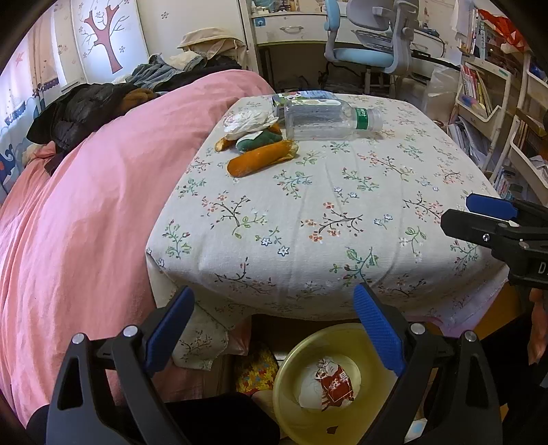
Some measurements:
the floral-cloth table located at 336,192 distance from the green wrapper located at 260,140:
4.9 inches.
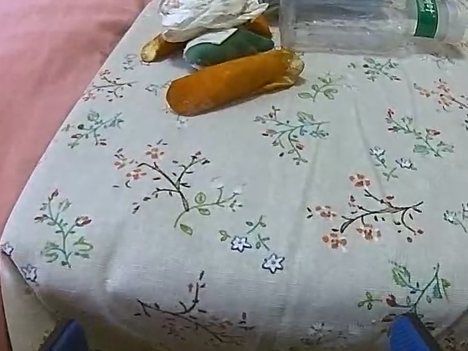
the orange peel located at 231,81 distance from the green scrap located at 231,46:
1.4 inches.
